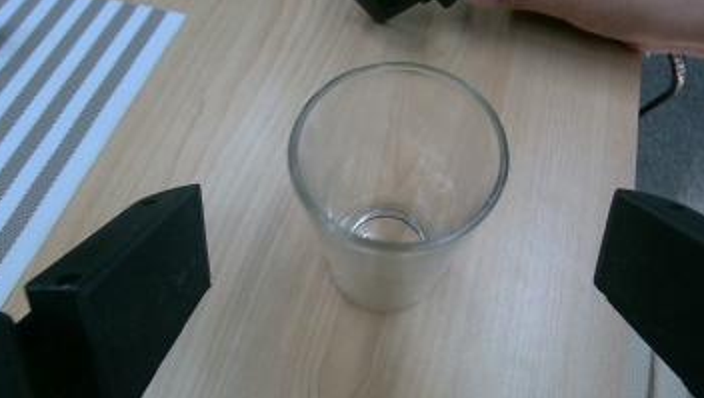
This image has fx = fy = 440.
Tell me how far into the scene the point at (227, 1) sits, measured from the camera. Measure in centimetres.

approximately 30.2 centimetres

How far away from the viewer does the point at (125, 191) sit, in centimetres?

approximately 24.4 centimetres

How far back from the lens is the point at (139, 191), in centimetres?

approximately 24.4 centimetres

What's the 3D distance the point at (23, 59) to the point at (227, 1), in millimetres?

approximately 137 millimetres

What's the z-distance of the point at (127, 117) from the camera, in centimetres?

approximately 26.4 centimetres

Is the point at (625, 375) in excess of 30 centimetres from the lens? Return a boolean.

false

